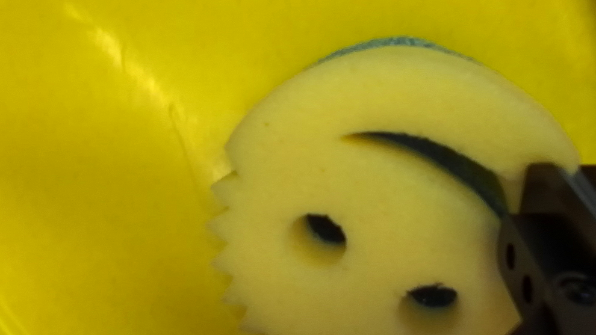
**Question:** Tell me the distance between pixel <6, 290> and pixel <595, 22>.
A) 35.5 cm
B) 59.0 cm
C) 21.4 cm
D) 97.9 cm
**Answer:** C)

**Question:** Find the depth of pixel <6, 290>.
A) 41.9 cm
B) 75.7 cm
C) 23.1 cm
D) 137.0 cm
**Answer:** C)

**Question:** what's the real distance pixel <465, 188> to pixel <478, 27>
A) 3.6 cm
B) 2.2 cm
C) 6.0 cm
**Answer:** C)

**Question:** So how far away from us is pixel <595, 22> in this picture?
A) 18.4 cm
B) 11.6 cm
C) 29.1 cm
**Answer:** A)

**Question:** How much further from the camera does pixel <76, 301> appear to be than pixel <478, 27>?
A) 6.9 cm
B) 3.9 cm
C) 12.5 cm
D) 22.5 cm
**Answer:** B)

**Question:** Where along the depth axis is pixel <465, 188>, counting from the camera?
A) 15.4 cm
B) 31.0 cm
**Answer:** A)

**Question:** Which one is closer to the lens, pixel <521, 305> or pixel <427, 184>, in this image?
A) pixel <427, 184>
B) pixel <521, 305>
**Answer:** B)

**Question:** Measure pixel <521, 305> to pixel <427, 184>, straight line.
A) 3.7 cm
B) 7.3 cm
**Answer:** A)

